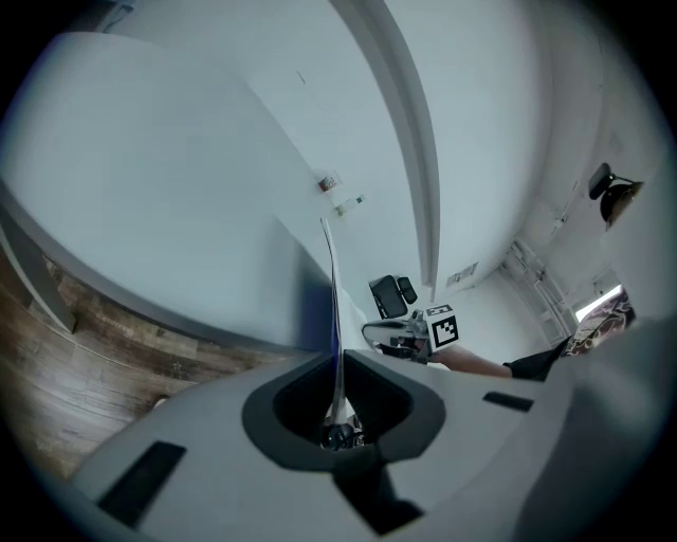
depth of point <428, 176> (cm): 96.2
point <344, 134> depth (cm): 72.7
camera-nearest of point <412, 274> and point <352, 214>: point <352, 214>
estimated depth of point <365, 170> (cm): 91.7
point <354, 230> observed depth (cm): 127.7
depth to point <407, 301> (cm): 186.8
